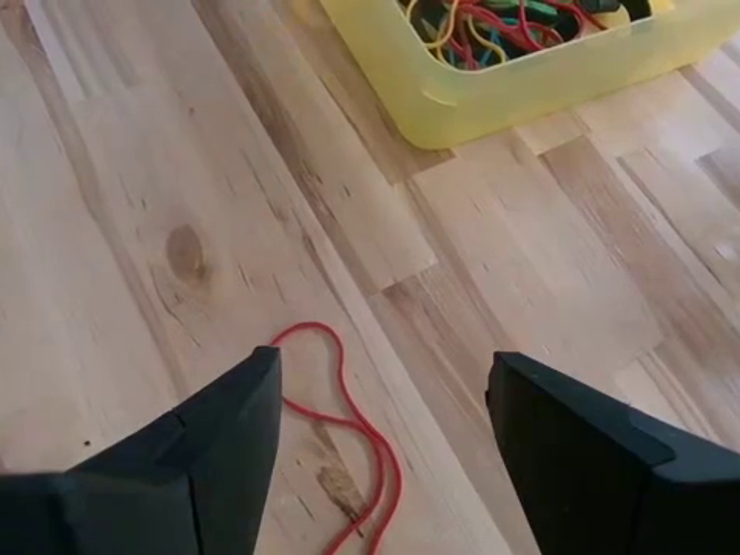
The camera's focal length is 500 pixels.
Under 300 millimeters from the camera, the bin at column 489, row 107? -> Yep
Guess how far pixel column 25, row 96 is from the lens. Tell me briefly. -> Approximately 250 millimeters.
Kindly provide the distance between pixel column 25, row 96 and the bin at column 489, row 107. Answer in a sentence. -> They're about 240 millimeters apart.
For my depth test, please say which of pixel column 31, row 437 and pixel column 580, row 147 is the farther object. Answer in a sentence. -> The more distant is pixel column 580, row 147.
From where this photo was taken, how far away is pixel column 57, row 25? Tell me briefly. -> About 272 millimeters from the camera.
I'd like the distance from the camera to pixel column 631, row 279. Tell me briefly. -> Depth: 261 millimeters.
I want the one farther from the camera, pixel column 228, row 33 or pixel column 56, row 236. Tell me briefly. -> Probably pixel column 228, row 33.
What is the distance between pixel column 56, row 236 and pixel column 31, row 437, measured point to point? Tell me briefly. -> ~90 millimeters
